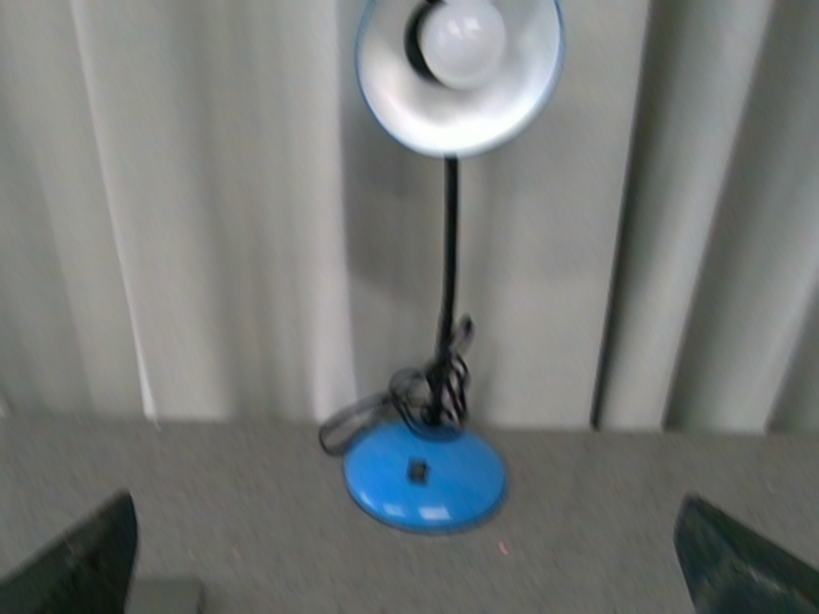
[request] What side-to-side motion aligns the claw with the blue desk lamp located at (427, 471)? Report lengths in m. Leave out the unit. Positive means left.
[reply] -0.060
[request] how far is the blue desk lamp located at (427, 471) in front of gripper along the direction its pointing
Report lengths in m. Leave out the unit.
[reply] 0.341
